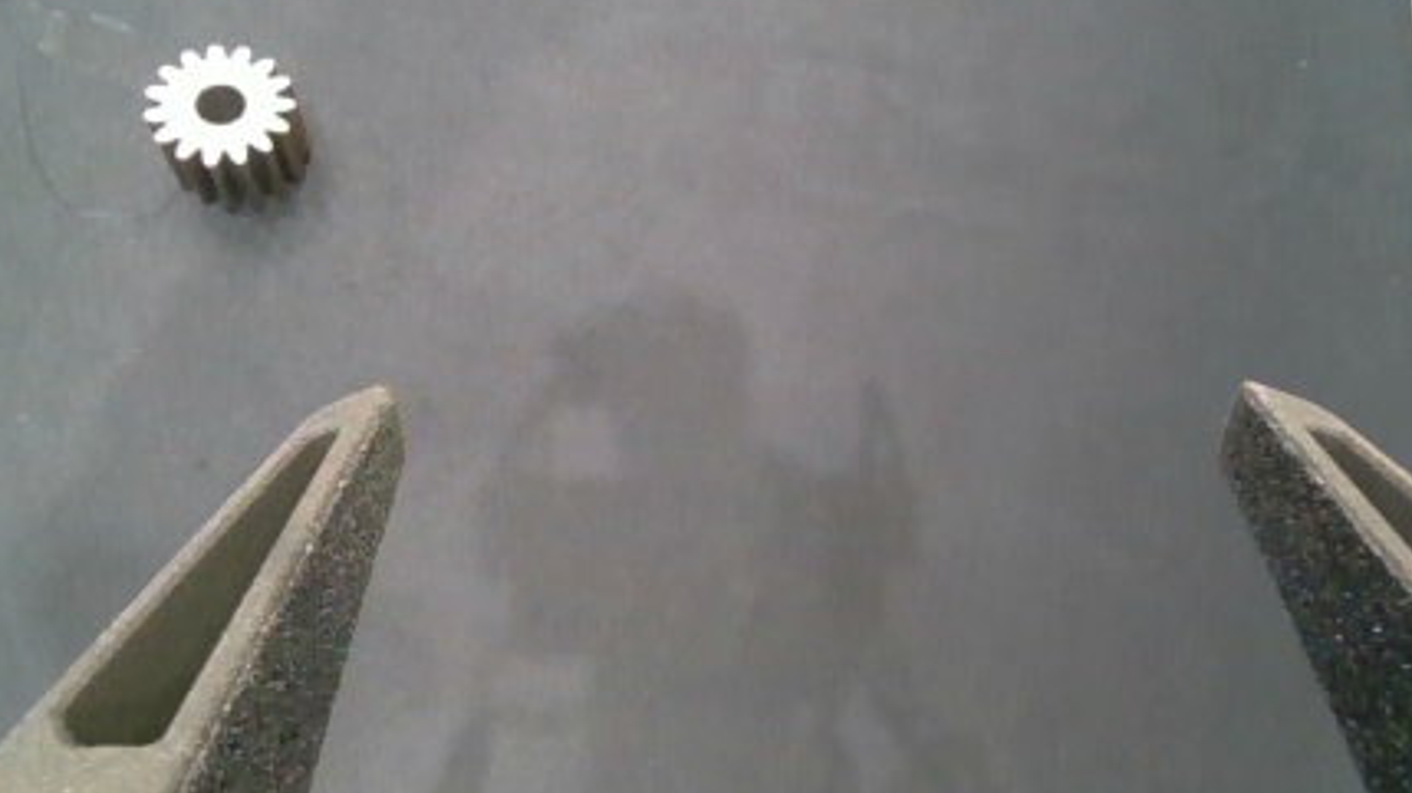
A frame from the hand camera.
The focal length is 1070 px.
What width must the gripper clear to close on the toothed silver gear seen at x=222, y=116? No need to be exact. roughly 4 cm
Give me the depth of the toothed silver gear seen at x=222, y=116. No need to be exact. roughly 32 cm
